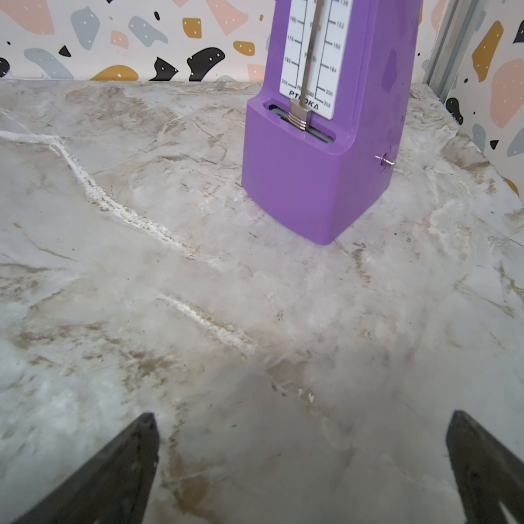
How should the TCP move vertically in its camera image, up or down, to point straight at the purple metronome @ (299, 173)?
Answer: Up.
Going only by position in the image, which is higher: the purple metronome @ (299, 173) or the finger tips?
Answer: The purple metronome @ (299, 173).
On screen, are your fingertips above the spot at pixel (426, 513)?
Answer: Yes.
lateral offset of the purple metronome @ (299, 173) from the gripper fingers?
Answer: Left 0.4 centimeters.
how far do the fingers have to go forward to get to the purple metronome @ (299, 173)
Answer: 12.7 centimeters.
